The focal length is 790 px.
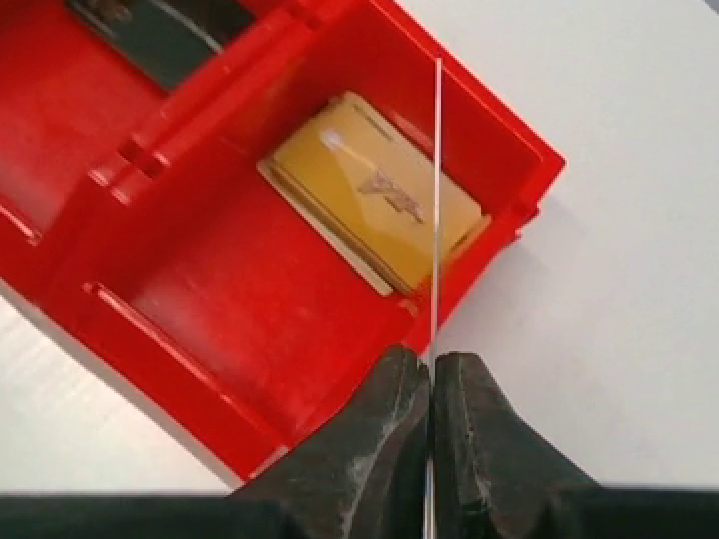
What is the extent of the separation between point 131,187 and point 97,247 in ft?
0.09

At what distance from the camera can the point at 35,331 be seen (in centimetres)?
33.4

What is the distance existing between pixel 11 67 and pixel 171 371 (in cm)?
16.1

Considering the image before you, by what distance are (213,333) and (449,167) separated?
13.2cm

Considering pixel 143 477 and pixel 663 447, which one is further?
pixel 663 447

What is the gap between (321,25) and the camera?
1.032ft

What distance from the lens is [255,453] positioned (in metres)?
0.30

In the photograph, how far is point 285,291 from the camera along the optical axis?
0.36 metres

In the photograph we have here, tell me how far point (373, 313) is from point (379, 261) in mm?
25

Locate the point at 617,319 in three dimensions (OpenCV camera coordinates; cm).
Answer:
(13.5, 2.6, 39.9)

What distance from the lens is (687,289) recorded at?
414 millimetres

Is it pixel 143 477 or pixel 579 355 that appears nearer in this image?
pixel 143 477

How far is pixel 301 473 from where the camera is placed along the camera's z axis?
3.38 inches

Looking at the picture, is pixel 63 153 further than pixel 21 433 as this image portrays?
Yes

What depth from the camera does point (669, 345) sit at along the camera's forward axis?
40.2 cm

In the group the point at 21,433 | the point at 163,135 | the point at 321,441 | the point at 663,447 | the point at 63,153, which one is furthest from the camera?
the point at 663,447

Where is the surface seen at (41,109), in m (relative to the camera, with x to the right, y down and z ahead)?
(-0.137, -0.069, 0.355)

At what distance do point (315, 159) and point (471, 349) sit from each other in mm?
116

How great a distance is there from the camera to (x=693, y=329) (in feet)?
1.34

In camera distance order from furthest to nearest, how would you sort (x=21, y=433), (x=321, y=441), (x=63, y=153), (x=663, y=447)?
(x=663, y=447) > (x=63, y=153) > (x=21, y=433) > (x=321, y=441)

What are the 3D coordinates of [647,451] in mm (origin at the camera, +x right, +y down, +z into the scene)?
(145, 92, 382)

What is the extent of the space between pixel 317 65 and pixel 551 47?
0.17 meters

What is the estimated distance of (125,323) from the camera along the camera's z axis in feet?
0.97
